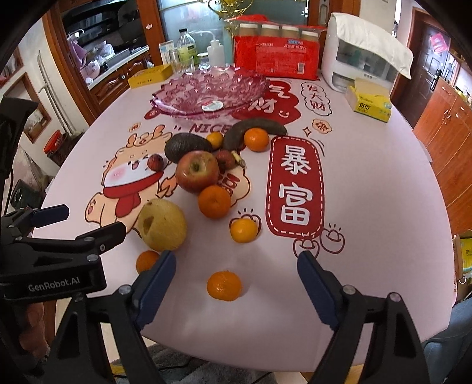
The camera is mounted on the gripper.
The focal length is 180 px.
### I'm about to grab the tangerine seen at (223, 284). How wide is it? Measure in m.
0.039 metres

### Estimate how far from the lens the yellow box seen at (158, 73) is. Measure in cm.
51.0 centimetres

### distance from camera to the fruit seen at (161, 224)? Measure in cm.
19.6 centimetres

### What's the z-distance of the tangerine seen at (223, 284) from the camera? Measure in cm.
18.2 centimetres

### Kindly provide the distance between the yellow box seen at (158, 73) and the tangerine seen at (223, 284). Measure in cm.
72.7 centimetres

